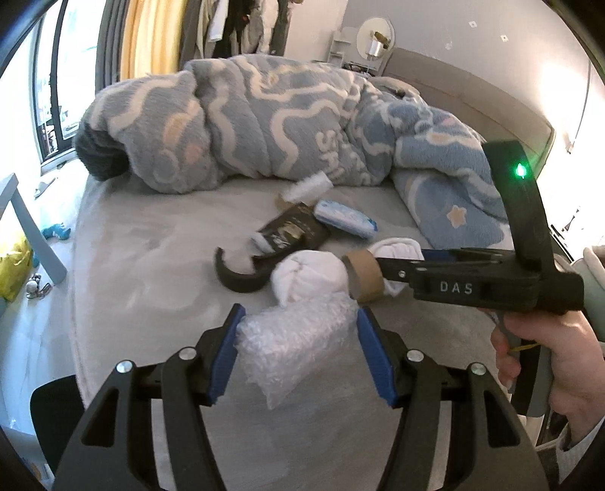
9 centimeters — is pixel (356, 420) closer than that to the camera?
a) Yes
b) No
b) No
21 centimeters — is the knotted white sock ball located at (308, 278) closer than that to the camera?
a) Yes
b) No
a) Yes
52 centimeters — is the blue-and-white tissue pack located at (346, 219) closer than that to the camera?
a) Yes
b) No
a) Yes
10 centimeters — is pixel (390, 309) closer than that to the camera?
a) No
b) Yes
a) No
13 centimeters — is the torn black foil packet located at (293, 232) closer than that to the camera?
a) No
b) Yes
a) No
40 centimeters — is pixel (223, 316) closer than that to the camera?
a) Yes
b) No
a) Yes
